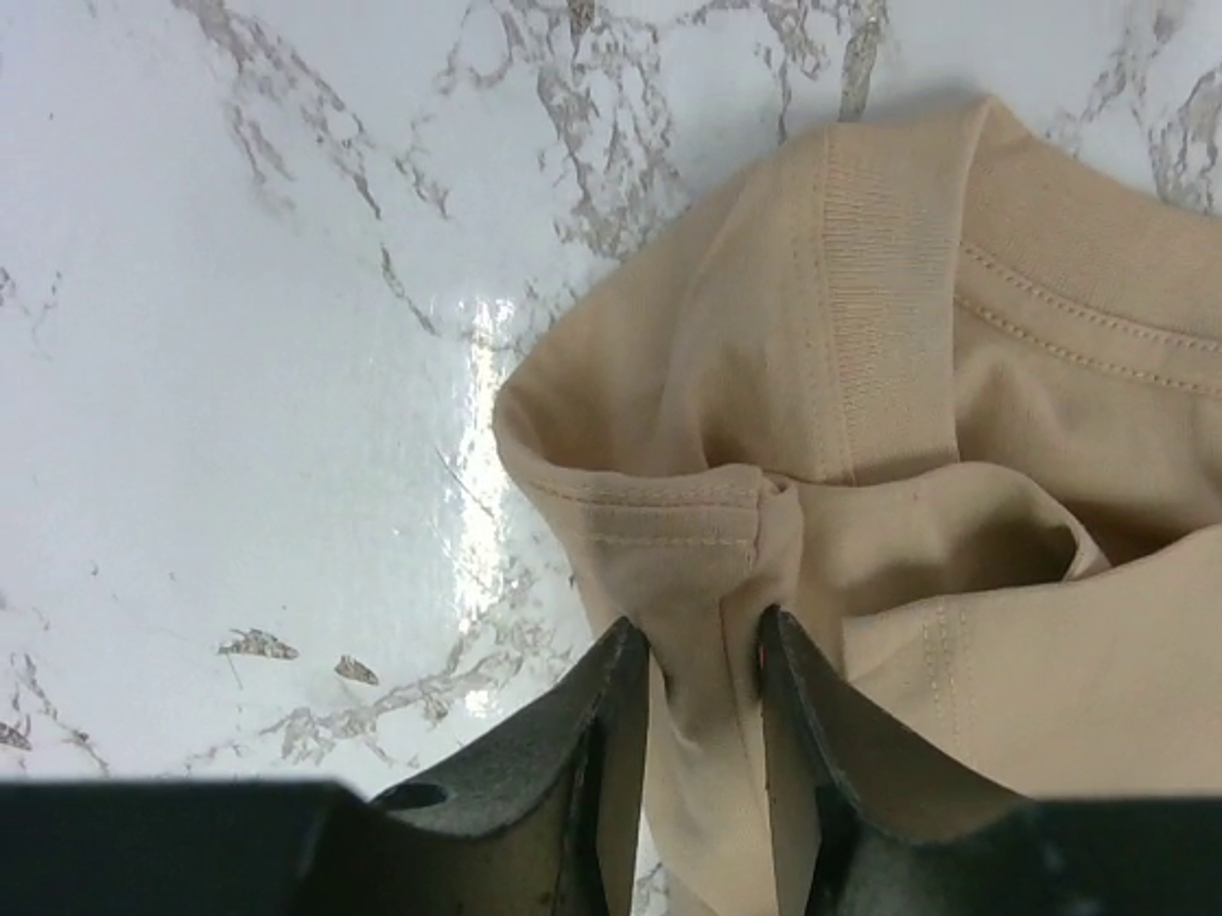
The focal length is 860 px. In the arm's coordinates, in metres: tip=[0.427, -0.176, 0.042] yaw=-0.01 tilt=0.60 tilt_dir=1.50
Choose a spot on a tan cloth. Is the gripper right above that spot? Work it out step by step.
Tan cloth: pixel (921, 392)
Going straight down, the gripper lands at: (702, 635)
Gap right in the image ≈ 0.038 m
Gap up in the image ≈ 0.040 m
Image right, in the arm's axes = (cos(yaw), sin(yaw)) = (cos(-0.01), sin(-0.01)) = (1.000, -0.010)
Image up, in the arm's axes = (-sin(yaw), cos(yaw)) = (0.010, 1.000)
Move = gap right * image right + gap up * image up = 0.038 * (1.000, -0.010) + 0.040 * (0.010, 1.000) = (0.038, 0.040) m
Goal = tip + move = (0.427, -0.176) + (0.038, 0.040) = (0.465, -0.136) m
Length of the move = sqrt(0.038^2 + 0.040^2) = 0.055 m
Lined up (within 0.02 m)? 0.055 >= 0.02, so no
